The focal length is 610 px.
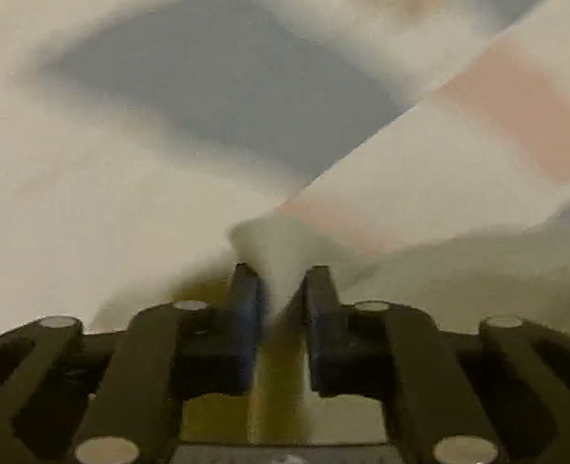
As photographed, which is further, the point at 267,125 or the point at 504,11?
the point at 504,11

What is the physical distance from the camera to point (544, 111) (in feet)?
1.36

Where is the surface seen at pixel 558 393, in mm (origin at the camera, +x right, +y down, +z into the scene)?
(37, 23, 77)

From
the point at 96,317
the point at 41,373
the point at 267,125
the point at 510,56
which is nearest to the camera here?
the point at 41,373

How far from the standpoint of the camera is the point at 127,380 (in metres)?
0.09

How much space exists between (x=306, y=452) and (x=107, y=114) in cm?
19.6

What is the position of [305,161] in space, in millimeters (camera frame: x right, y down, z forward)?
(9, -32, 278)

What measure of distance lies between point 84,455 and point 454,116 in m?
0.33

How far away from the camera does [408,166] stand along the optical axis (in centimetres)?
31.3

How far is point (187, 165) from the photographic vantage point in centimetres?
24.6

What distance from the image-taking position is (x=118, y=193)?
22.5 centimetres

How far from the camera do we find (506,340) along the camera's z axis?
91 millimetres

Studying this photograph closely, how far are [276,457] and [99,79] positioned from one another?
0.680 ft

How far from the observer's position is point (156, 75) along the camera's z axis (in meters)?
0.26

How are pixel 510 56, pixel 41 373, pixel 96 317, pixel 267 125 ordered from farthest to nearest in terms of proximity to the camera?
pixel 510 56 → pixel 267 125 → pixel 96 317 → pixel 41 373

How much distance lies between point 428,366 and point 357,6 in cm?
30.4

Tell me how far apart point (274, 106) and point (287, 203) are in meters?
0.05

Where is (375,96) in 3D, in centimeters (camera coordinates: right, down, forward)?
(4.9, -7.3, 32.4)

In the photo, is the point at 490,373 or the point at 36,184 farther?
the point at 36,184

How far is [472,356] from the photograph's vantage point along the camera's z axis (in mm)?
92

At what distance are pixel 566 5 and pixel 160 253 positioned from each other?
0.47 m

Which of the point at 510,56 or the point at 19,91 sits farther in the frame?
the point at 510,56

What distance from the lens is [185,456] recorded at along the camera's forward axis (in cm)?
7.0
